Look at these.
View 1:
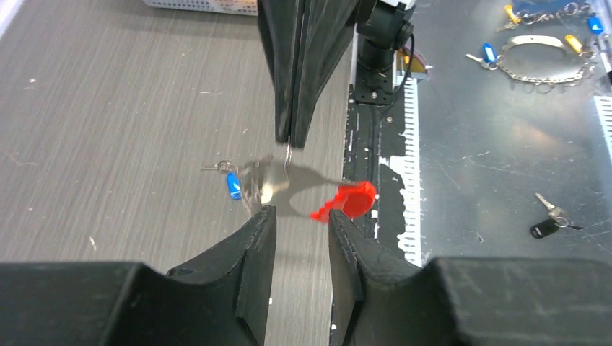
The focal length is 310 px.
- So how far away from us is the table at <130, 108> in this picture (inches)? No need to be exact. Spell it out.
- Twenty-two inches.
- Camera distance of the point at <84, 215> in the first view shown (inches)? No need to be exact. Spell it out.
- Nineteen inches.
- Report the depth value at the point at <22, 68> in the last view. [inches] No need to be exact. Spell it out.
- Twenty-three inches.
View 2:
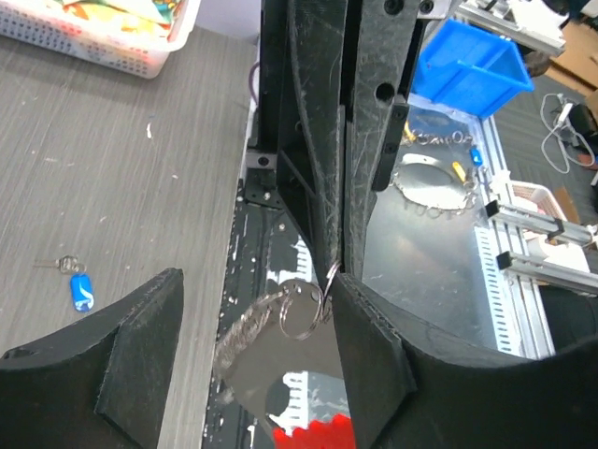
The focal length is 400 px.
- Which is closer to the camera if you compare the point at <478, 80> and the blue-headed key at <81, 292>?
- The blue-headed key at <81, 292>.
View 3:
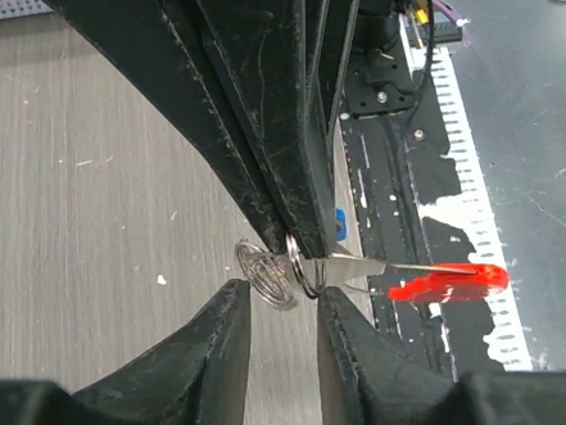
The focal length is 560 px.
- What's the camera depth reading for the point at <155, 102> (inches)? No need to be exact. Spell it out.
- Four inches.
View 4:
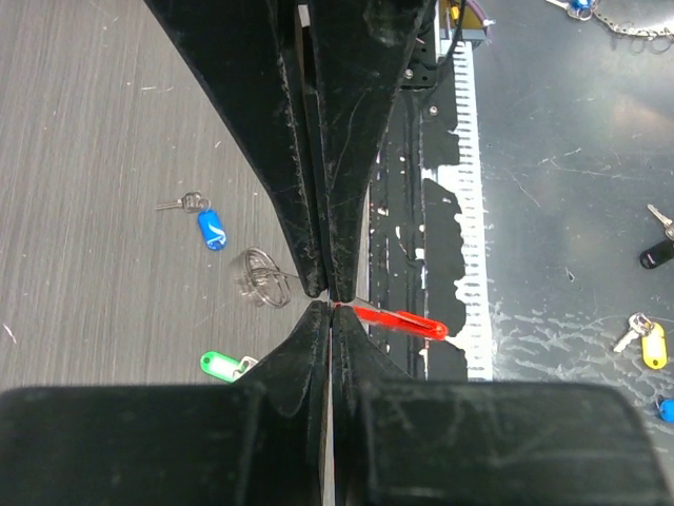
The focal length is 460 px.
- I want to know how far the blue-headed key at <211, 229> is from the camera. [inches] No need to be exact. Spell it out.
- Nineteen inches.
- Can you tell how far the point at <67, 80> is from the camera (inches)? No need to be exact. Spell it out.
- Twenty-one inches.
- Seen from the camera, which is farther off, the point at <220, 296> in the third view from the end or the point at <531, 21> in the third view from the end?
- The point at <531, 21> in the third view from the end.
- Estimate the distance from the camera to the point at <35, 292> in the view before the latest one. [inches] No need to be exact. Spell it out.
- Twenty-one inches.
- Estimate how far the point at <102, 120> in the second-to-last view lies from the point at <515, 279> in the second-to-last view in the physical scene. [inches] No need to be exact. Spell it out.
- Seventeen inches.
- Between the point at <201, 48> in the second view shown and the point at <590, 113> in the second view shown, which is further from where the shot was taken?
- The point at <590, 113> in the second view shown.
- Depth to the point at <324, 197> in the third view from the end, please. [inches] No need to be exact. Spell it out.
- Six inches.
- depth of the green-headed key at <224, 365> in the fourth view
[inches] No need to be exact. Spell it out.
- Eighteen inches.
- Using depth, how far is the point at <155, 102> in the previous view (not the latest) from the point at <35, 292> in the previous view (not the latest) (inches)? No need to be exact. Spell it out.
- Nineteen inches.
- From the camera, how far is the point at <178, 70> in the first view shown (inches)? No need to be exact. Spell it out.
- Twenty-three inches.
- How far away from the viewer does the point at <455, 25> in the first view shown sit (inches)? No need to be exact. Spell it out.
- Twenty-six inches.
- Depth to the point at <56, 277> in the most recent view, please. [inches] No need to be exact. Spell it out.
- Nineteen inches.
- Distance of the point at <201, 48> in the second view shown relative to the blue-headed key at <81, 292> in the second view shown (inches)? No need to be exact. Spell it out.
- Twenty inches.
